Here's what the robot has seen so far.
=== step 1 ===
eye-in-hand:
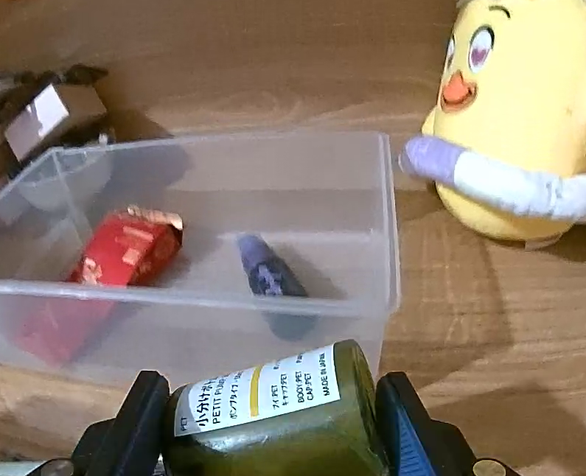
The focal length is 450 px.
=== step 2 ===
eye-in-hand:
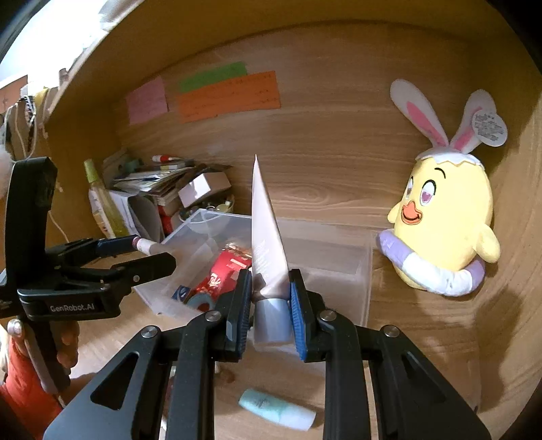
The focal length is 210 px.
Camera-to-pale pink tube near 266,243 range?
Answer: 13.0 cm
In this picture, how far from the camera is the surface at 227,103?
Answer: 31.3 cm
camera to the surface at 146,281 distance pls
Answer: 13.0 cm
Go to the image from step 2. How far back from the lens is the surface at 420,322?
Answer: 18.4 cm
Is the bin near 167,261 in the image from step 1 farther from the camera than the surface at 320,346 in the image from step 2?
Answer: Yep
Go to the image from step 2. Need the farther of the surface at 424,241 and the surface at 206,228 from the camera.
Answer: The surface at 206,228
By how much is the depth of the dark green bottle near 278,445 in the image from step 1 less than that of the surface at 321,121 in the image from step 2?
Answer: 18.8 cm
